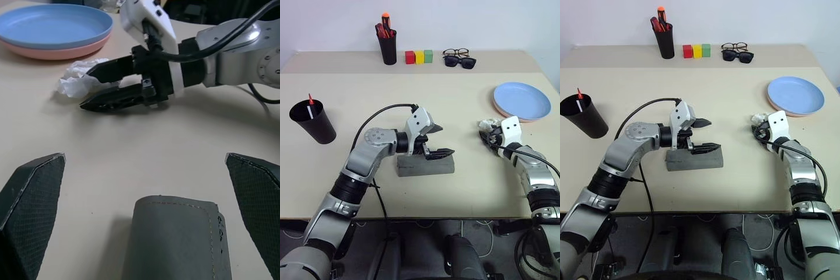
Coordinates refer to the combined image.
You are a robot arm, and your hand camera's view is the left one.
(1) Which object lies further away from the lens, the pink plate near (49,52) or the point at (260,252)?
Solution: pink plate near (49,52)
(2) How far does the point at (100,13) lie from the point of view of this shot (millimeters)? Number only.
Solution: 434
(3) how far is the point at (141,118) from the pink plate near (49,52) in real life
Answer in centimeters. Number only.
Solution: 17.9
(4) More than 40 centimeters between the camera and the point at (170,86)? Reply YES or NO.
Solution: NO
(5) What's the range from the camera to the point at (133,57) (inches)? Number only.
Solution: 10.0
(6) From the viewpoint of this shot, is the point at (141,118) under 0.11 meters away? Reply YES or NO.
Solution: NO
